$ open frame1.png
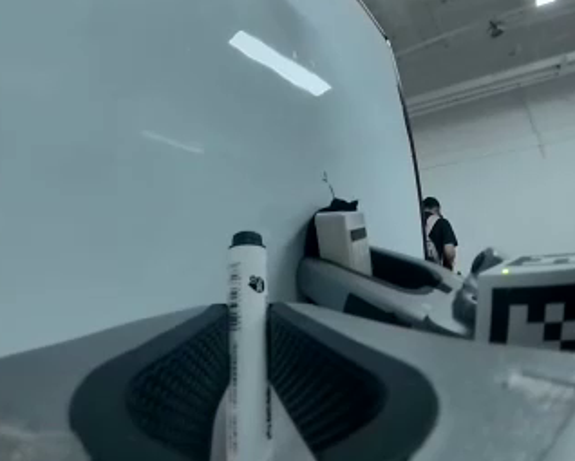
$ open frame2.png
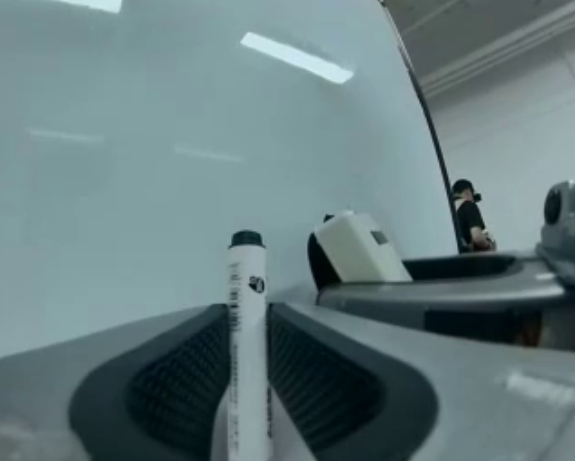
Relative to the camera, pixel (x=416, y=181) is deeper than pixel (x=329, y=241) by 23 cm.
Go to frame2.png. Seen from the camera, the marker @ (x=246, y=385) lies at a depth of 11 cm.
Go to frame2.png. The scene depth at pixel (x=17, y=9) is 7 cm.
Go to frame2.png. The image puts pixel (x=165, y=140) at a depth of 14 cm.
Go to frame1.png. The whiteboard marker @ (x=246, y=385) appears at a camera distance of 11 cm.
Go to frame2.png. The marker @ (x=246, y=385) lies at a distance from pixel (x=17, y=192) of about 13 cm.
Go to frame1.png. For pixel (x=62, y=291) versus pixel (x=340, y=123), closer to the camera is pixel (x=62, y=291).
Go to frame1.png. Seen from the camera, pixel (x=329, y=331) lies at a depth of 9 cm.
